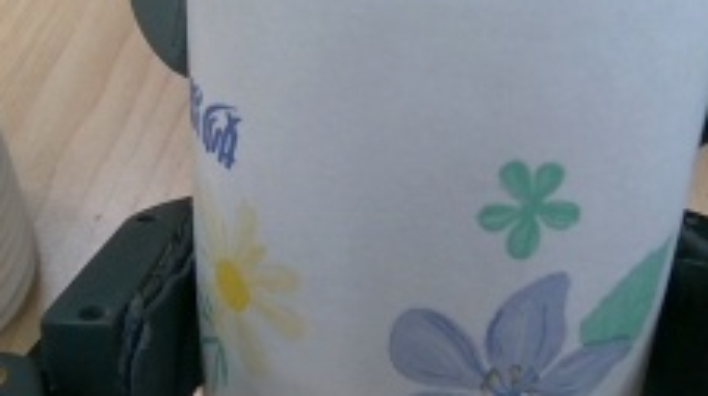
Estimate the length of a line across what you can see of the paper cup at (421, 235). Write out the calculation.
Physical size: about 4.4 cm
Edges: (198, 235), (675, 235)
Apparent size = 675 - 198 = 477 px
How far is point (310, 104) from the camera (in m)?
0.050
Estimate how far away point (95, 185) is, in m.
0.210
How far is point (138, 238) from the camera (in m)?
0.077
